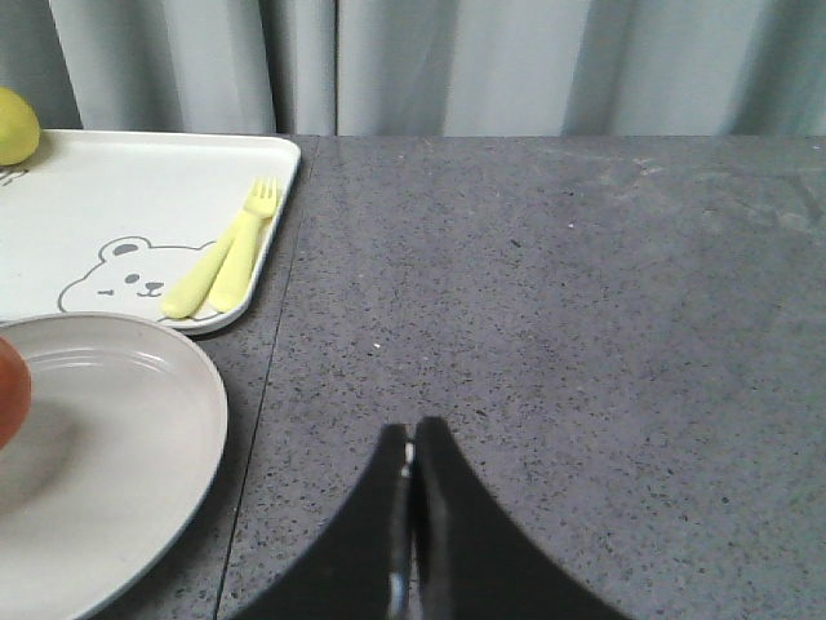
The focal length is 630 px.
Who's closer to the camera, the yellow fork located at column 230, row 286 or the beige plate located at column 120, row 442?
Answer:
The nearer one is the beige plate.
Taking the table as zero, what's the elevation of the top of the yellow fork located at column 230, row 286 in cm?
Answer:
It reaches 1.6 centimetres.
